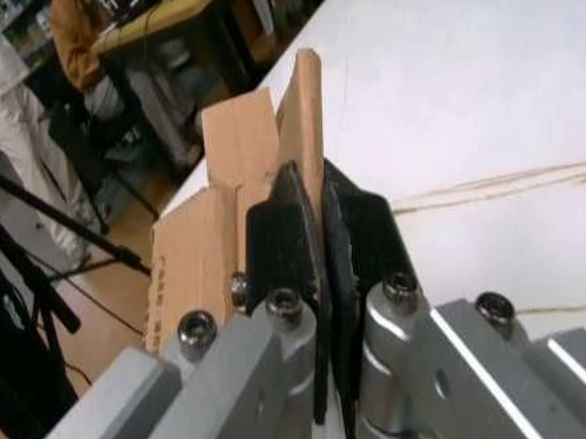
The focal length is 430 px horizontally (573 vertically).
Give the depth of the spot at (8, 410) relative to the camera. 0.821 m or so.
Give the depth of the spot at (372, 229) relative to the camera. 0.107 m or so.
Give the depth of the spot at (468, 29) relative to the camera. 0.397 m or so.
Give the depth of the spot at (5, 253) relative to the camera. 0.891 m or so.
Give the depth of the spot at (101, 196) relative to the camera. 2.541 m or so.
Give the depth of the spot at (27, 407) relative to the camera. 0.853 m or so.
